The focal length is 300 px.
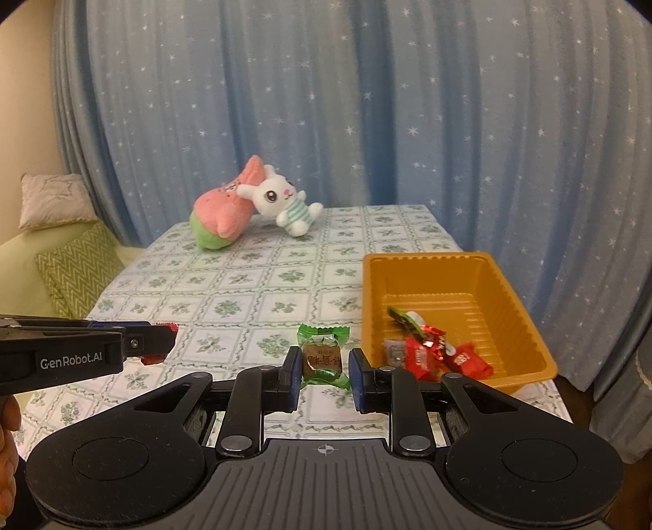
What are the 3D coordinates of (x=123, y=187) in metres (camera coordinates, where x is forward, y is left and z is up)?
(1.182, 0.969, 0.454)

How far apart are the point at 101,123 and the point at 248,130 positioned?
2.794 ft

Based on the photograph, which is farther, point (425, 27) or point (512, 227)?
point (512, 227)

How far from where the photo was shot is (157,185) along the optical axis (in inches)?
44.10

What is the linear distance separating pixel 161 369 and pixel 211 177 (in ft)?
2.723

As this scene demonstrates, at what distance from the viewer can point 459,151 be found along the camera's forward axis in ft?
2.533

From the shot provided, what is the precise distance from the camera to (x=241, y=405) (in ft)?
0.236

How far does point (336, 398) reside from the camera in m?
0.330

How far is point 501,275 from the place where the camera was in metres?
0.391

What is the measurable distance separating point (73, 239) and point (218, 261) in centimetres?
100.4

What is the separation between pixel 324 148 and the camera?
0.849m

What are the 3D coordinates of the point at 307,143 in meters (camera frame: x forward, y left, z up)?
(0.874, 0.053, 0.428)

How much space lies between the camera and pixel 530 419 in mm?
57

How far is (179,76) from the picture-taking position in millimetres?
806

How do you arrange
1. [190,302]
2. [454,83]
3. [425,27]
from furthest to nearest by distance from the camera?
[454,83]
[425,27]
[190,302]

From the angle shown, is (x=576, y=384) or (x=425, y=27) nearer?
(x=425, y=27)

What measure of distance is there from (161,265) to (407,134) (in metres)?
0.736

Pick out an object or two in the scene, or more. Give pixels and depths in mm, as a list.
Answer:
- green cushion (73, 273): 973 mm
- green wrapped candy (322, 357): 140 mm
- orange tray (505, 302): 361 mm
